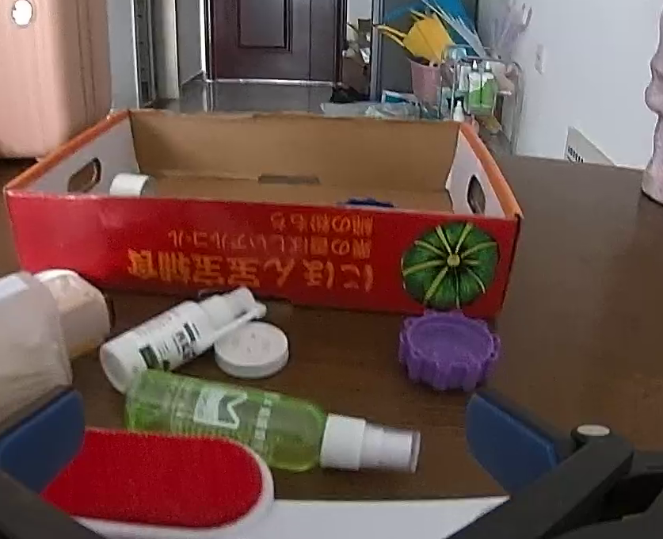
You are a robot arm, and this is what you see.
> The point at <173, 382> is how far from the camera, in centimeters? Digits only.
25.2
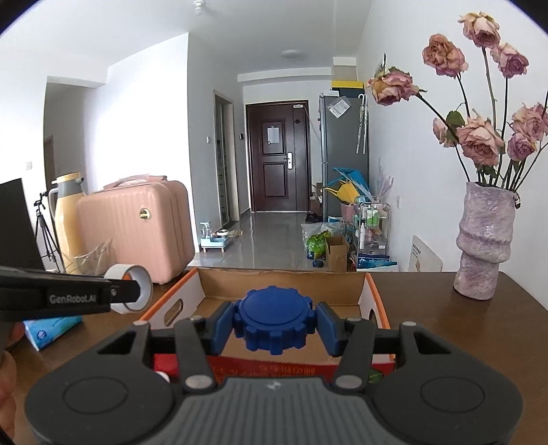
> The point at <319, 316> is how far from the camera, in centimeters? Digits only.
12.2
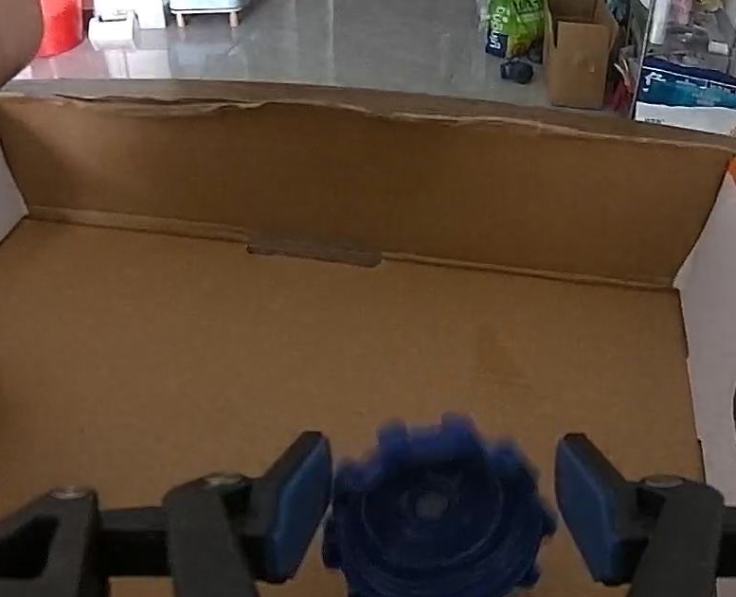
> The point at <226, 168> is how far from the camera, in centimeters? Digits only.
28.2
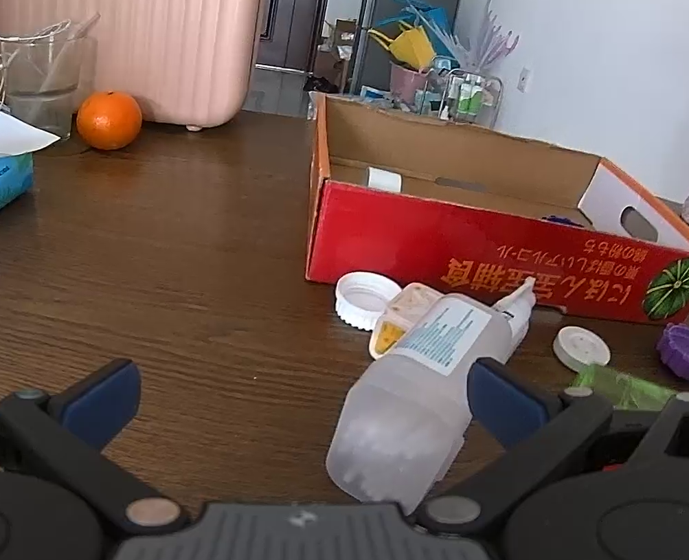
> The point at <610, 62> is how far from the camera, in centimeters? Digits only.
124.6
